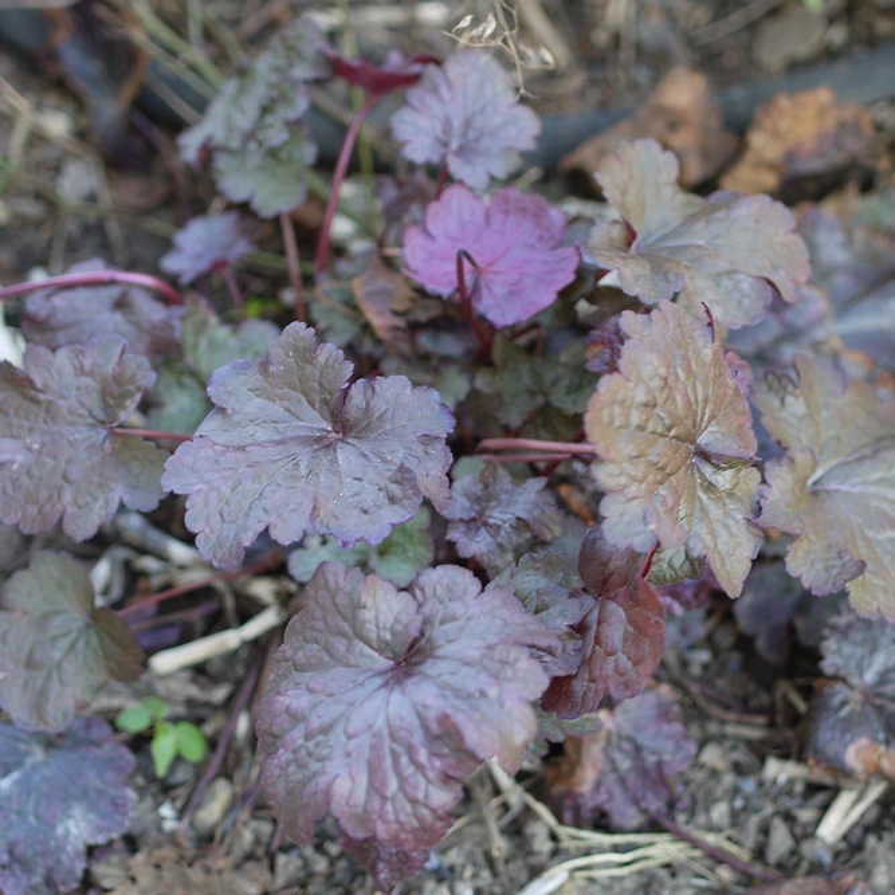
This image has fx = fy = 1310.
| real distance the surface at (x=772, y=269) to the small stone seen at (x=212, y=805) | 202 mm. |
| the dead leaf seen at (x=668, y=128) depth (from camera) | 457 mm. |
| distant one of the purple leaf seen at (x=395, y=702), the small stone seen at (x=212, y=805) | The small stone. |
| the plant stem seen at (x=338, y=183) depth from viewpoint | 380 mm. |
